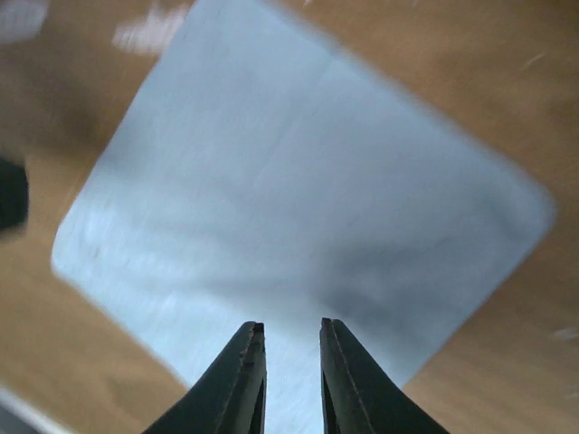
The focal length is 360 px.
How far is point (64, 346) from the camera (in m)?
0.152
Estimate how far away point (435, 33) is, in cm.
11.0
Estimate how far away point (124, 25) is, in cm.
13.0
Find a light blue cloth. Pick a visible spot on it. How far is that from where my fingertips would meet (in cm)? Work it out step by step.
Where the fingertips would meet: at (292, 340), depth ≈ 9.6 cm
Light blue cloth: at (272, 184), depth ≈ 12.6 cm
Ahead = object depth − fingertip depth = 12.6 − 9.6 = 3.0 cm
Right of the fingertips ≈ -0.7 cm
Down from the fingertips ≈ -4.5 cm
Straight-line distance = √(ahead² + right² + down²) = √(3.0² + (-0.7)² + (-4.5)²) = 5.5 cm
